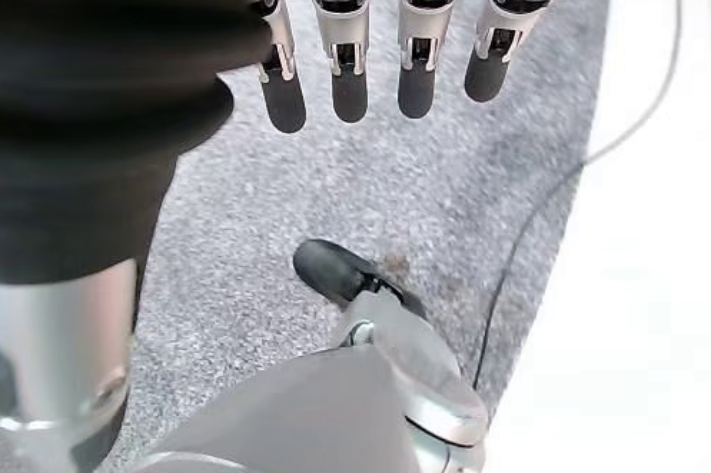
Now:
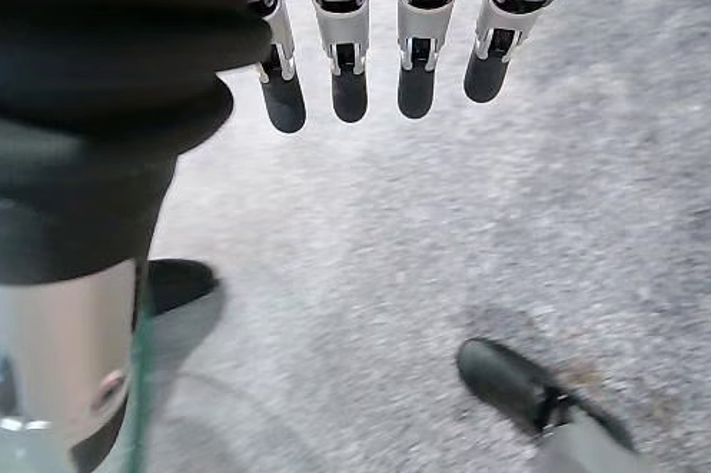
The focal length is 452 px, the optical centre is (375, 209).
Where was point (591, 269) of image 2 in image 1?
[412, 183]
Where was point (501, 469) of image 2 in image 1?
[323, 342]
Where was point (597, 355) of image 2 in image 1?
[406, 250]
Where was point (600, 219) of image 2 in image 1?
[424, 143]
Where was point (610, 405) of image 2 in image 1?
[411, 287]
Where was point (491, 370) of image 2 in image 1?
[321, 263]
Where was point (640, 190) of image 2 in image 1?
[457, 122]
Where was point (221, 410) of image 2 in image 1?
hidden
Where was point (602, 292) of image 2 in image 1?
[418, 201]
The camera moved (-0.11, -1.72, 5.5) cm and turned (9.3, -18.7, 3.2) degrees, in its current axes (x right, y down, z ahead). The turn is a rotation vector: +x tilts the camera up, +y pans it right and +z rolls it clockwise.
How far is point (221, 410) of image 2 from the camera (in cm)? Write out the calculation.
In image 1: hidden, so can't triangulate
Estimated depth ≈ 64.9 cm
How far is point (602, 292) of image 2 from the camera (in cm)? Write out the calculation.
In image 1: (418, 201)
Lens distortion: small
Corrected for the turn = (418, 201) rotated by (-9.3, 18.7, -3.2) degrees = (581, 271)
Disparity in x = 581 - 602 = -21 px
Pixels from centre = 581 - 375 = 206 px
Depth = (focal length * move right - pixels from centre * move ahead) / disparity = (452 * (-0.11) - 206 * 5.5) / (-21) = (-49.72 - 1133) / (-21) = -1182.72 / (-21) = 56.3 cm
